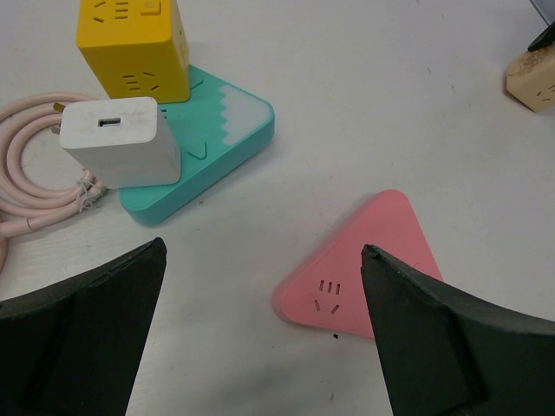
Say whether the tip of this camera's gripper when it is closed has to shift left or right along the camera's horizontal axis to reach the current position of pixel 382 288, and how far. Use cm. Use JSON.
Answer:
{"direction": "right", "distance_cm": 4.3}

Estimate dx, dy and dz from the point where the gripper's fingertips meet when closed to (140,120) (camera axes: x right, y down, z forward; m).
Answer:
(-0.071, -0.069, 0.042)

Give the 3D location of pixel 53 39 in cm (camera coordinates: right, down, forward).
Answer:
(-19.9, -15.3, 30.0)

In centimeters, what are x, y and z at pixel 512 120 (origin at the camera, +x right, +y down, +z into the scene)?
(30.0, -11.4, 42.5)

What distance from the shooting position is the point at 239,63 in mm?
344

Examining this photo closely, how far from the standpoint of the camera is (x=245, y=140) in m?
0.260

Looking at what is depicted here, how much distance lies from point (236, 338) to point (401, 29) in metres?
0.424

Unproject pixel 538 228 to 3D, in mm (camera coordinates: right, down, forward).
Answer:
(286, 20, 365)

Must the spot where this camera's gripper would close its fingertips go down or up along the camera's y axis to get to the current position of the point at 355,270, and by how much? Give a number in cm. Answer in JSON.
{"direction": "down", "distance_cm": 2.7}

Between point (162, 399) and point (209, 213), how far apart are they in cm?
13.5

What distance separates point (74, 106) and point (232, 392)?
20.8 centimetres

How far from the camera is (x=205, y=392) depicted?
8.98 inches

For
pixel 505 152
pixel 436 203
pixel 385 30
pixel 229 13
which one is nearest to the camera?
pixel 436 203

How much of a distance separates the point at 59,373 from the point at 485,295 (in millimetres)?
344

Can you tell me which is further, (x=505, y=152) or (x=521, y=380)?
(x=505, y=152)

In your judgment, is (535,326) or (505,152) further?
(505,152)

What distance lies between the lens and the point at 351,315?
243 millimetres

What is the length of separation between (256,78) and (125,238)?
0.202 metres

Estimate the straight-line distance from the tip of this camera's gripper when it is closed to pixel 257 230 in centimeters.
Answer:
13.2

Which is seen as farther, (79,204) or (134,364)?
(79,204)

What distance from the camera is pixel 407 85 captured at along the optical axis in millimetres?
398

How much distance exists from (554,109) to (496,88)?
0.093 m

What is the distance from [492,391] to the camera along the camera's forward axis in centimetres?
6.2

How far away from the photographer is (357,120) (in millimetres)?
356

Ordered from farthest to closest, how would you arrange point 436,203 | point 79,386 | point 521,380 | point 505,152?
1. point 505,152
2. point 436,203
3. point 79,386
4. point 521,380

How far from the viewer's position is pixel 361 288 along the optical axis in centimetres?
24.8

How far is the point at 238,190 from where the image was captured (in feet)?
0.954
